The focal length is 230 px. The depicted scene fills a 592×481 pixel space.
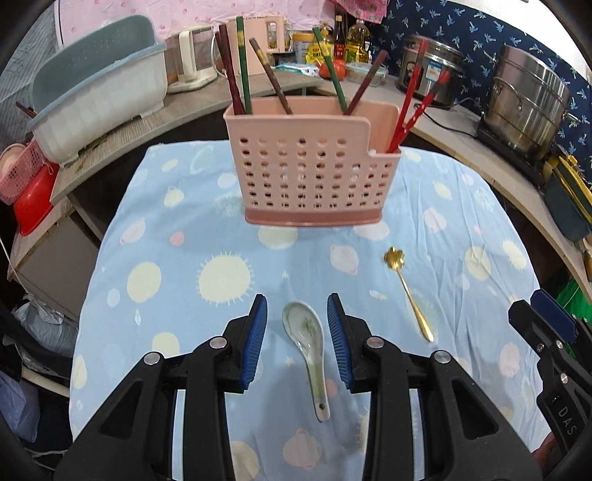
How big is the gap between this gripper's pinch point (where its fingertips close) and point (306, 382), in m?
0.109

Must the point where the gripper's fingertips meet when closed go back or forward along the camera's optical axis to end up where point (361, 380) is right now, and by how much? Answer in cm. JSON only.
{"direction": "back", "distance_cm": 6.8}

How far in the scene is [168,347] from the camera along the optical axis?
19.2cm

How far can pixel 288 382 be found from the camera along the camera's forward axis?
0.182 meters

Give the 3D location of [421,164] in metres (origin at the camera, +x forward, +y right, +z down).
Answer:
(0.363, 0.233, -0.142)

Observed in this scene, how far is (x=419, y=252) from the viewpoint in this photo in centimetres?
26.8

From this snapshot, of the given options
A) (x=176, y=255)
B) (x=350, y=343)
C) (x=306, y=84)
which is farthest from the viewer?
(x=306, y=84)

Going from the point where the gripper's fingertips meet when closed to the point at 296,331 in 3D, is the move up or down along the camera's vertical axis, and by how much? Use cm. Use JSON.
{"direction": "down", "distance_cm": 5.2}

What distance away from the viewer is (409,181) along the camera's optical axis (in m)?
0.344

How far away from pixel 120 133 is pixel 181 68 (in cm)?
31.7

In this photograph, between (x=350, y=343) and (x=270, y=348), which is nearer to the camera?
(x=350, y=343)

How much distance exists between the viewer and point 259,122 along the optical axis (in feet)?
0.608

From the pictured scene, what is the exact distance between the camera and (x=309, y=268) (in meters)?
0.255

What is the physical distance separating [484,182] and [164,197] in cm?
60.8

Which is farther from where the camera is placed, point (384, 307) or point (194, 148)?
point (194, 148)

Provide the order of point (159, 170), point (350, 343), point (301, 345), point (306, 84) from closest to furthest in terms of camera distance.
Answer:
1. point (350, 343)
2. point (301, 345)
3. point (159, 170)
4. point (306, 84)

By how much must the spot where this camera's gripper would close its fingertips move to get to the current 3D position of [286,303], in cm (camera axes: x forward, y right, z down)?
(10.0, -1.1, 3.0)

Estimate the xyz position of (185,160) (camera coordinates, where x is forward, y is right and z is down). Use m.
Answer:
(0.355, -0.199, -0.142)

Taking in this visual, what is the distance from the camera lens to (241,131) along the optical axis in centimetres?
19.5

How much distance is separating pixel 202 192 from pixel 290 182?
162 mm

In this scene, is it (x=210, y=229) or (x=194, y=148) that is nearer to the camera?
(x=210, y=229)

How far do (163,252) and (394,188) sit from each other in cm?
35.2

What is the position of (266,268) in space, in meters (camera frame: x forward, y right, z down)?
(0.256, -0.034, 0.031)

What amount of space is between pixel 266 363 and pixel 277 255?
0.123 m

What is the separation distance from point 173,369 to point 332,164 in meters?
0.217

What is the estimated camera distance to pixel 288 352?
0.200 meters

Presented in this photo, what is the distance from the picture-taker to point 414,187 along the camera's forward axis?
1.105 feet
